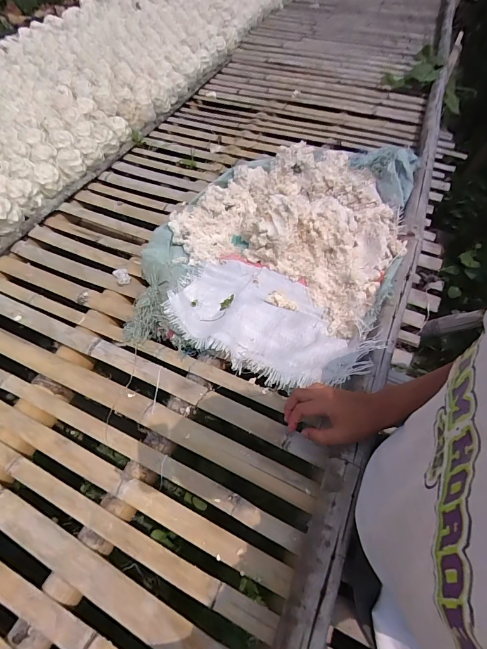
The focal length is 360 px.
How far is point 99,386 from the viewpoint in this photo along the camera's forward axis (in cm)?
68.8

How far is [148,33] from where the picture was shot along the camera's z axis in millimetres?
1806

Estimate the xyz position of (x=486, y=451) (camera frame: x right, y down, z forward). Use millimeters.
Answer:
(150, 78, 219)

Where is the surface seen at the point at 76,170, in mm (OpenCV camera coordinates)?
(-514, -473, 1094)

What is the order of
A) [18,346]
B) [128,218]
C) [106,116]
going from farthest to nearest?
[106,116]
[128,218]
[18,346]

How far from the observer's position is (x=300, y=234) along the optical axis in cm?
83.6

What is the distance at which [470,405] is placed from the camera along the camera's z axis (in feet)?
0.843

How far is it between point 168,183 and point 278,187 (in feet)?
1.287

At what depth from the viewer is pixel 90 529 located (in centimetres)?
55.2

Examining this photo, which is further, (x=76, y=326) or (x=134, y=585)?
(x=76, y=326)

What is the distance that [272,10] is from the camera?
2.212 meters

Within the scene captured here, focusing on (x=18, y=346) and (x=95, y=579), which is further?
(x=18, y=346)

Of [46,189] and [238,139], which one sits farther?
[238,139]

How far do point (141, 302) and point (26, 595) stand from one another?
51.9 centimetres

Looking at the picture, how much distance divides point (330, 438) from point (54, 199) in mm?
1020

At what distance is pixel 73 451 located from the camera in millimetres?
621

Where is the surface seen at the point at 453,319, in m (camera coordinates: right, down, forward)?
(0.420, -0.010, 0.713)

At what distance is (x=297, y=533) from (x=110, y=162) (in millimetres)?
1204

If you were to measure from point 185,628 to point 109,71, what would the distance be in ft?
6.000

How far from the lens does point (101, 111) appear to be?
1.252 m

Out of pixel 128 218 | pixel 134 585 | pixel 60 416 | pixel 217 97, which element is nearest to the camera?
pixel 134 585

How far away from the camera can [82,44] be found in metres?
1.602

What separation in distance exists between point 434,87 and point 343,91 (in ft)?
1.148
